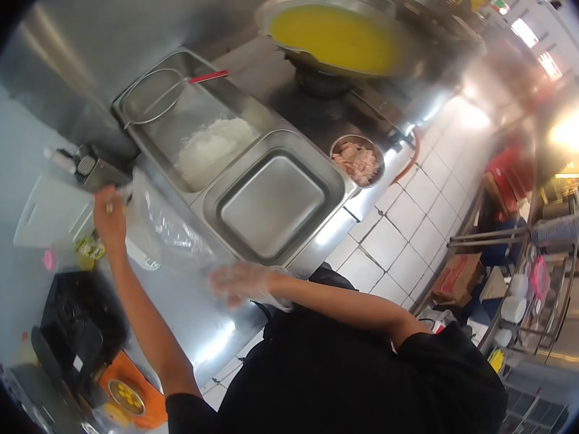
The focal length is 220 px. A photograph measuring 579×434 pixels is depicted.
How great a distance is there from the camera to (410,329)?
1.023 feet

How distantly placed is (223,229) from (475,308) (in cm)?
167.2

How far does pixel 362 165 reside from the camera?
60.6 cm

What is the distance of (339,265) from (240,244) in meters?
1.006

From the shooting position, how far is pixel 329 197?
61.4cm

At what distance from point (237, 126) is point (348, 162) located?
36.5 cm

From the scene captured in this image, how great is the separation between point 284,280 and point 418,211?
1.561m

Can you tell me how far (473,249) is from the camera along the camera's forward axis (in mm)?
1220

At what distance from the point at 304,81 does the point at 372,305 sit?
75.6 cm

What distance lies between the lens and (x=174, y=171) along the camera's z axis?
614mm

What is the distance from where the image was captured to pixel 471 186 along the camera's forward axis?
5.040 feet

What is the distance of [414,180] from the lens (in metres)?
1.588

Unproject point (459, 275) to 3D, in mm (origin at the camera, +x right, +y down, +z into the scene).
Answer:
(1195, 425, 1194)

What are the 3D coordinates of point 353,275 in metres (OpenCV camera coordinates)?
(0.433, 0.395, 1.428)

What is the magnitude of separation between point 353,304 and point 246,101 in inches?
24.67

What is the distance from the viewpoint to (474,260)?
113.2 centimetres

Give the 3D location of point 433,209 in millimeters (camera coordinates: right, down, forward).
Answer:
(1180, -58, 1556)

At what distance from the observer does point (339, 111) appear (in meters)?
0.730
